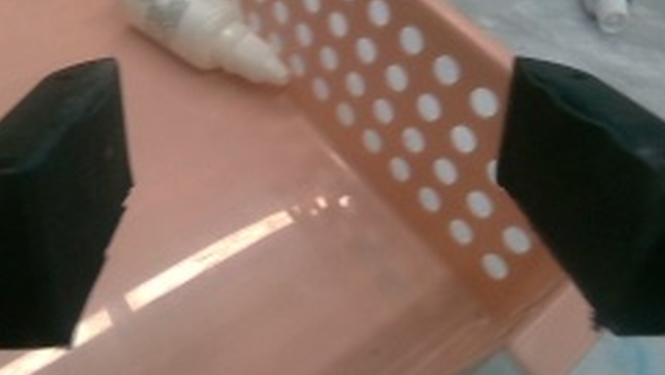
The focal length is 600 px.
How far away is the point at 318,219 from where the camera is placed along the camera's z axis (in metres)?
0.22

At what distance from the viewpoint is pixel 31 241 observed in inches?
2.84

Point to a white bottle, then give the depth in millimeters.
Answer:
(197, 17), 229 millimeters

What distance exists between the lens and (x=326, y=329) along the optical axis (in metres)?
0.20

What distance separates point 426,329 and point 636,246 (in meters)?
0.13

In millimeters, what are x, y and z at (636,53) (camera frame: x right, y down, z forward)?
(152, -68, 309)

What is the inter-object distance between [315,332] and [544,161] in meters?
0.12

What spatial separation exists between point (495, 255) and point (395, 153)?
0.05 metres

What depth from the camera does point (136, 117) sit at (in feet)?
0.75

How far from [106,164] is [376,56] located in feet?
0.39

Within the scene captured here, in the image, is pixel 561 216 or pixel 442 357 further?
pixel 442 357

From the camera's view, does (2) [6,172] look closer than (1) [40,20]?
Yes

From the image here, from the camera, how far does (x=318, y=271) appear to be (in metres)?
0.21

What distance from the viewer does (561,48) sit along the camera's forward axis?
11.95 inches

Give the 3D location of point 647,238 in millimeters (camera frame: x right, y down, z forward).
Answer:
(39, 6, 78)

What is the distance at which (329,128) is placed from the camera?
233 mm

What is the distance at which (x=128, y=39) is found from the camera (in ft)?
0.83

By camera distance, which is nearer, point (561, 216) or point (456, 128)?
point (561, 216)
